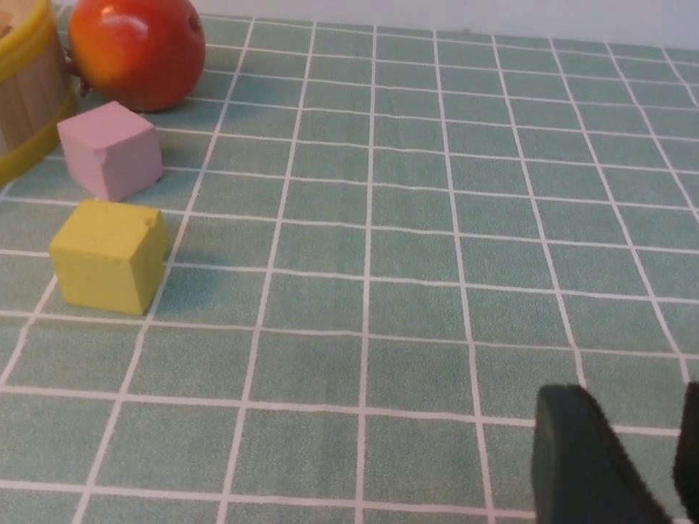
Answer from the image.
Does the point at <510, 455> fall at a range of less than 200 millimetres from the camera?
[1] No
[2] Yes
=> [1] No
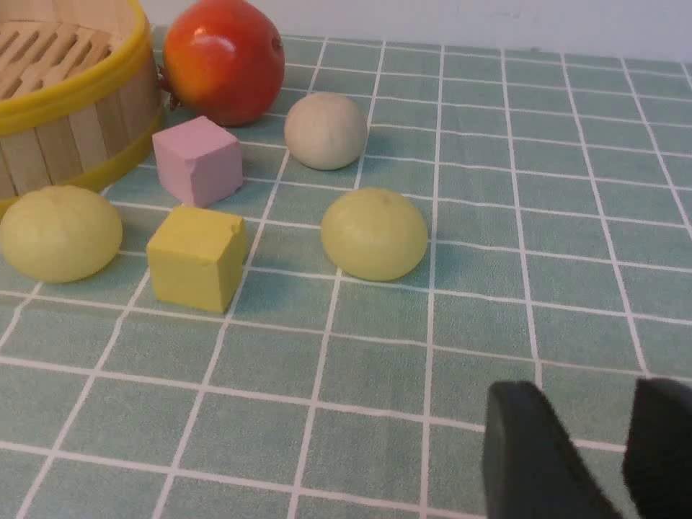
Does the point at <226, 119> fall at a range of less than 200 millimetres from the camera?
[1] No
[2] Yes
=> [1] No
